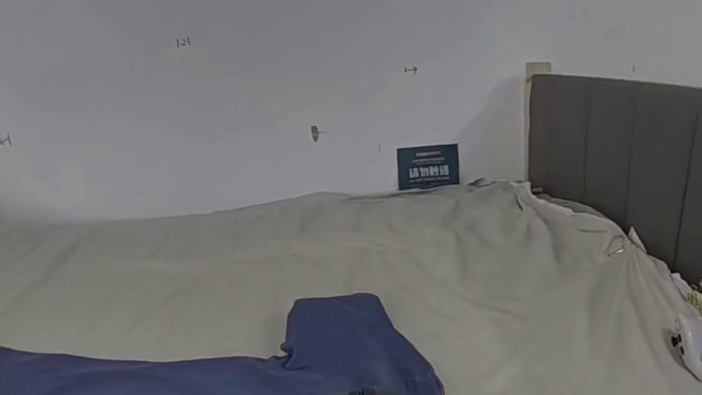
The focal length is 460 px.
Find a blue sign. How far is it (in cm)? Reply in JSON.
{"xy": [425, 166], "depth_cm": 127.4}
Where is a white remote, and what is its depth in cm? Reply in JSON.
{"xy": [693, 338], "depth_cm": 41.6}
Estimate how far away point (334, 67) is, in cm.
118.0
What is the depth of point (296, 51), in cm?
115.8
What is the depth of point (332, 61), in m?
1.176
